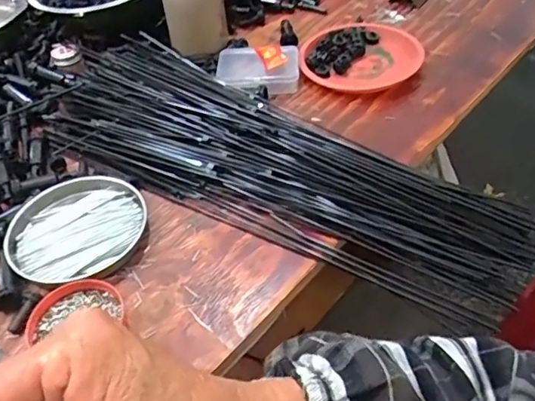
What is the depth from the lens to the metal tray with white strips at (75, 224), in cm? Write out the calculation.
Edges: (6, 232), (145, 232)
Real size across the view ≈ 13.8 cm
Size in pixels = 145 − 6 = 139 px
Focal length ≈ 540 px
Depth = focal length × real size ÷ size in pixels = 540 × 13.8 ÷ 139 = 53.6 cm
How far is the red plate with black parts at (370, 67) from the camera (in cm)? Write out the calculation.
Edges: (299, 56), (425, 56)
Real size across the view ≈ 16.6 cm
Size in pixels = 425 − 299 = 126 px
Depth = focal length × real size ÷ size in pixels = 540 × 16.6 ÷ 126 = 71.1 cm
